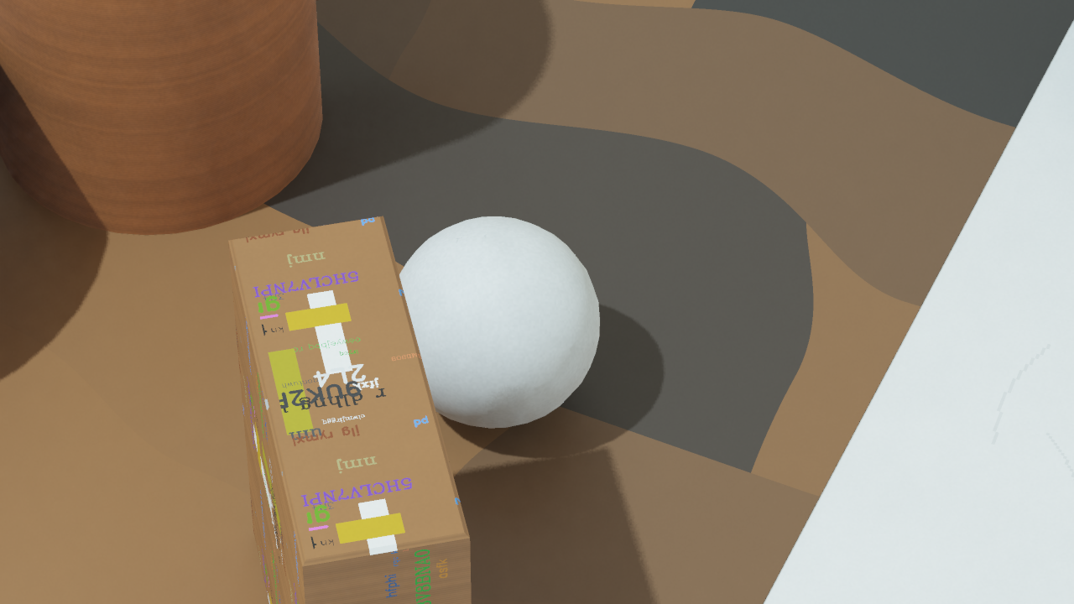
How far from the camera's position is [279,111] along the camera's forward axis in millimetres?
792

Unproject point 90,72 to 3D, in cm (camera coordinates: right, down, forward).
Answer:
(-9.2, -4.7, 76.5)

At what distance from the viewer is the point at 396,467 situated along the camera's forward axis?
642 millimetres

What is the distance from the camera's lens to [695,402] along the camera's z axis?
30.17 inches

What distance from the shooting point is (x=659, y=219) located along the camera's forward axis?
802 millimetres

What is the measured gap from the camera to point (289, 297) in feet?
2.198

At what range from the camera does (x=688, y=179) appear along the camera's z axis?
0.810 m

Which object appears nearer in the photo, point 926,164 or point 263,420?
point 263,420

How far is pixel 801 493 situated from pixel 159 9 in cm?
16.2

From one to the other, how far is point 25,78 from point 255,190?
0.057 m

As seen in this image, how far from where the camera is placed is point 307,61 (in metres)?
0.796

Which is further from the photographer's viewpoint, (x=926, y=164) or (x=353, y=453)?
(x=926, y=164)

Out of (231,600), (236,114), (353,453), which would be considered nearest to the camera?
(353,453)

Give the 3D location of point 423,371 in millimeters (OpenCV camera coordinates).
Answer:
(-20, 12, 658)

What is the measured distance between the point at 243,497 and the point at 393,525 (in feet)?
0.394

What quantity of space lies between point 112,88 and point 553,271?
0.103m

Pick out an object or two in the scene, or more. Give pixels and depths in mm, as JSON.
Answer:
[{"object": "ball", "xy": [500, 320], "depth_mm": 731}]

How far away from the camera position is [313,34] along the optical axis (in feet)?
2.615
